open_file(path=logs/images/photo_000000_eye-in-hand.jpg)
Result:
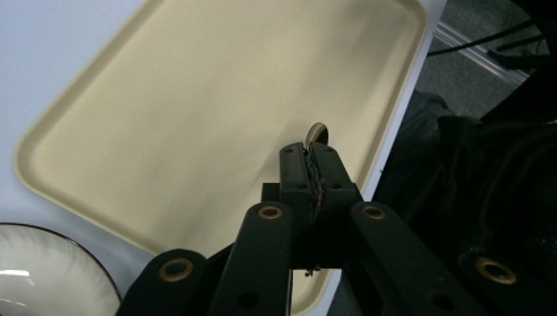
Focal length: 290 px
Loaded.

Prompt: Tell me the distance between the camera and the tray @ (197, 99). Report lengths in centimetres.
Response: 26.7 cm.

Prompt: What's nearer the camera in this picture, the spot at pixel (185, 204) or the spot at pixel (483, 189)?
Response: The spot at pixel (185, 204).

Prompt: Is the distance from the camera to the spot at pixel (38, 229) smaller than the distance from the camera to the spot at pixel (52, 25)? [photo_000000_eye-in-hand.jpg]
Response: Yes.

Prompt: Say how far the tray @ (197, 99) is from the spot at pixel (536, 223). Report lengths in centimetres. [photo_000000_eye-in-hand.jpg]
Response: 33.4 cm.

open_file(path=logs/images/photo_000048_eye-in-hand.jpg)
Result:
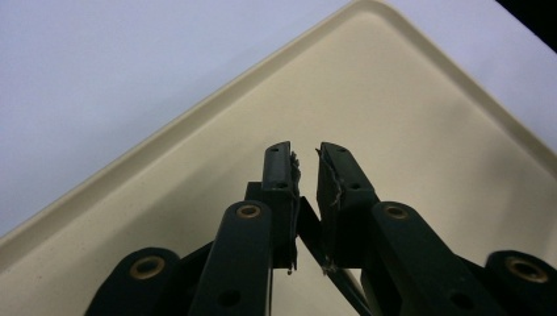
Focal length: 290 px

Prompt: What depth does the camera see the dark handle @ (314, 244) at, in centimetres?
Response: 9.5 cm.

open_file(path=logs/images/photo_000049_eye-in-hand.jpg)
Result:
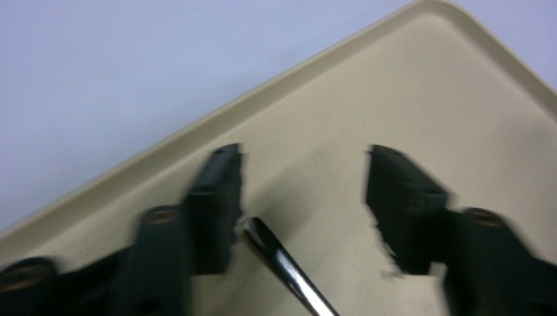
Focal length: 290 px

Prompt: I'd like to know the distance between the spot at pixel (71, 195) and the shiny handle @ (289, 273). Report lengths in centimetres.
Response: 9.3 cm.

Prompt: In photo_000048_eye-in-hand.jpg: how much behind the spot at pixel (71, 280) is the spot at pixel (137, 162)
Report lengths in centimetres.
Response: 2.3 cm.

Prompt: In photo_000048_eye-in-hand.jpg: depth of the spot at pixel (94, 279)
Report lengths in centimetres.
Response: 12.2 cm.

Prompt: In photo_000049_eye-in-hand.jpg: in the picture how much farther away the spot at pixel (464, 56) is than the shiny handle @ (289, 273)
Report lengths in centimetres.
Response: 9.2 cm.

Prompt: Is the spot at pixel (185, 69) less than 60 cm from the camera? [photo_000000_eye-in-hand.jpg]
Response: Yes.

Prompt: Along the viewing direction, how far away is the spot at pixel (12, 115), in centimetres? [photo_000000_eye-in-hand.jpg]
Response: 23.6 cm.

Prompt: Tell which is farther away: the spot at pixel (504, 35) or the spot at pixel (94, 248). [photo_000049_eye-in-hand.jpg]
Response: The spot at pixel (504, 35).

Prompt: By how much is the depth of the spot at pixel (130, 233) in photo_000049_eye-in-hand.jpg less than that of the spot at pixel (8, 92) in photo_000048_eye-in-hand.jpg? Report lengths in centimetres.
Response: 2.7 cm.

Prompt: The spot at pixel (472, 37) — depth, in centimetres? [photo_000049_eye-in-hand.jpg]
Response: 22.1 cm.

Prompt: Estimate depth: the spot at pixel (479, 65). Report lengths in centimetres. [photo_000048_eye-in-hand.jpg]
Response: 28.6 cm.

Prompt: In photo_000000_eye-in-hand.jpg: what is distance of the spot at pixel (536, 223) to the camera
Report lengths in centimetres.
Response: 26.1 cm.

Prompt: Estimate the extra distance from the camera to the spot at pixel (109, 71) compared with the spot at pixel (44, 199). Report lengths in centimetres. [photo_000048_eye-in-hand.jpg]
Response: 3.4 cm.

